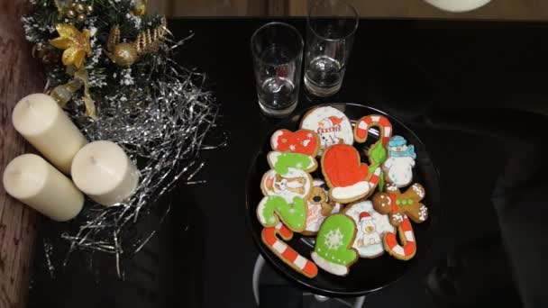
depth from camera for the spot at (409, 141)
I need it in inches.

Approximately 41.6 inches.

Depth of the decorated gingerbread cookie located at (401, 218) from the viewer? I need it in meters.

0.997 meters from the camera.

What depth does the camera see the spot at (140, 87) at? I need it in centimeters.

Approximately 105.1 centimeters.

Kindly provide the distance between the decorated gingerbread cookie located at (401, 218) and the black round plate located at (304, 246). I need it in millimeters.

Straight line: 135 millimeters.

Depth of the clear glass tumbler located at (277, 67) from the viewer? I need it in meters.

Somewhere near 1.045 meters.

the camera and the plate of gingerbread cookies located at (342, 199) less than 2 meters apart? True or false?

True.

